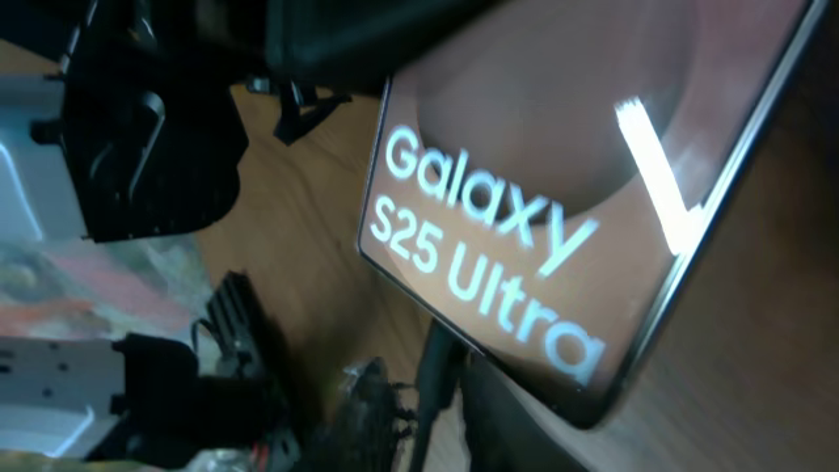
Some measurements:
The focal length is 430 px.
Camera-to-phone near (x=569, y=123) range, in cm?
7.4 cm.

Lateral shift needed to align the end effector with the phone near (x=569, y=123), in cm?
Right: 2.7 cm.

